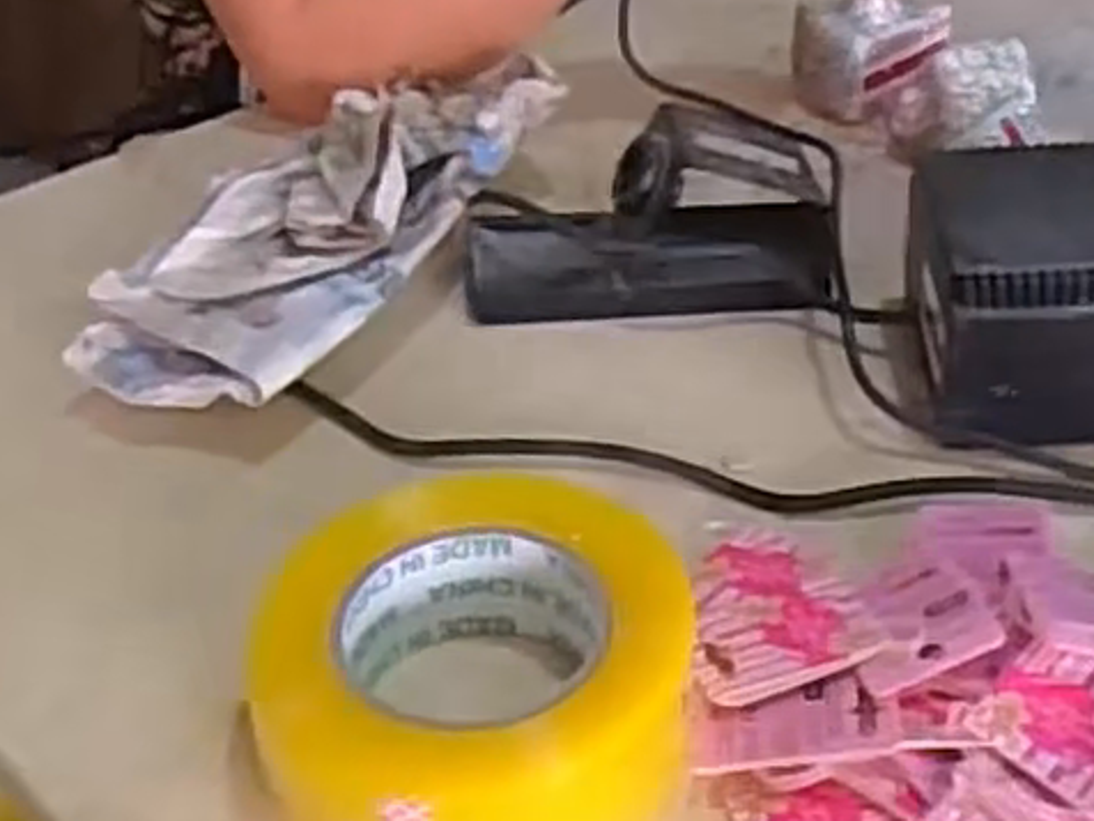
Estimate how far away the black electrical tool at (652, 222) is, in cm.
68.0
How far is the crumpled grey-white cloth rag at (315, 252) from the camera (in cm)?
68.5
